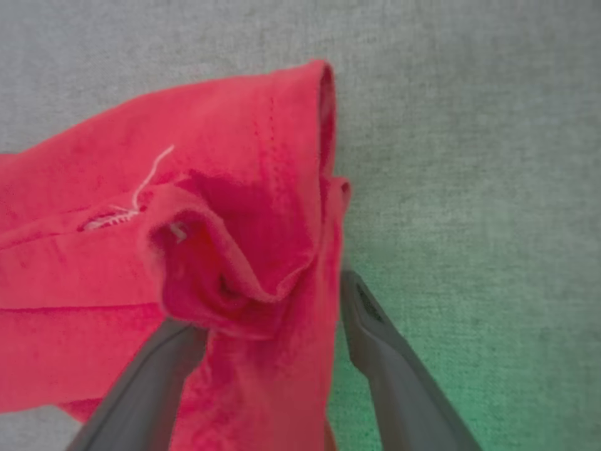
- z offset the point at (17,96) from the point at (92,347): 3.3 centimeters
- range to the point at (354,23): 11.3 centimeters
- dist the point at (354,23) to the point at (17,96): 16.6 centimeters
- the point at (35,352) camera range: 11.2 centimeters
